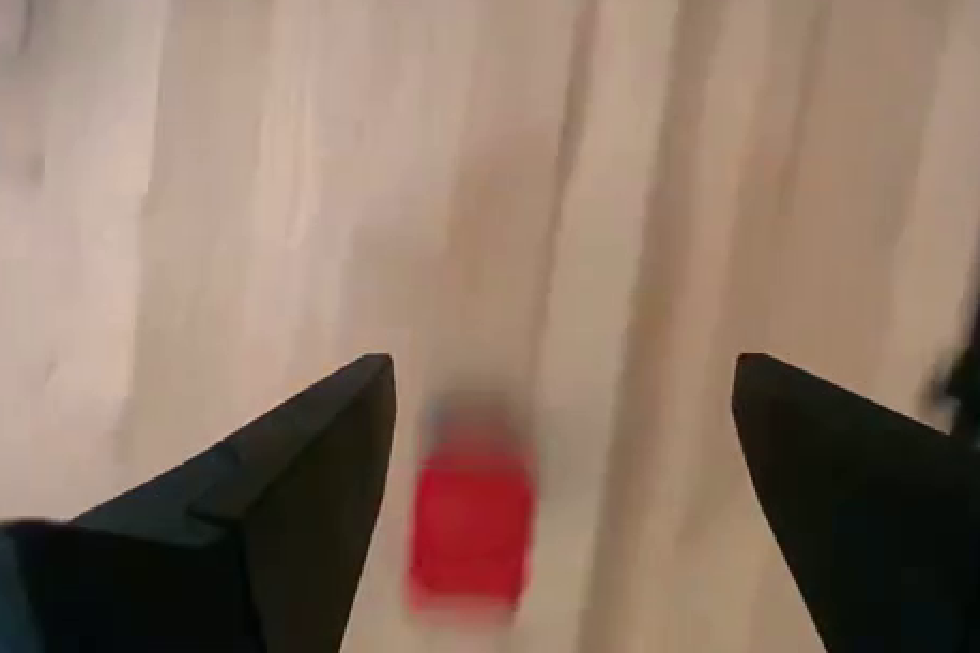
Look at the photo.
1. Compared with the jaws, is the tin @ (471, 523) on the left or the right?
Left
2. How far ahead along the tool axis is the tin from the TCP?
Roughly 122 millimetres
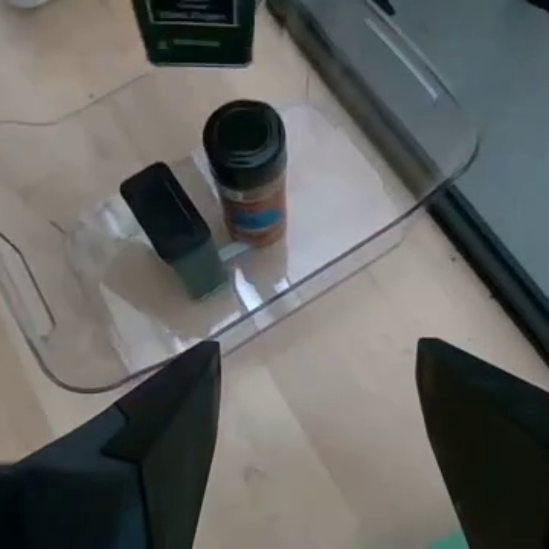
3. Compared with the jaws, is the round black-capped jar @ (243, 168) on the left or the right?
Left
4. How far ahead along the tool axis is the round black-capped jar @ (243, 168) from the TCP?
Roughly 164 millimetres
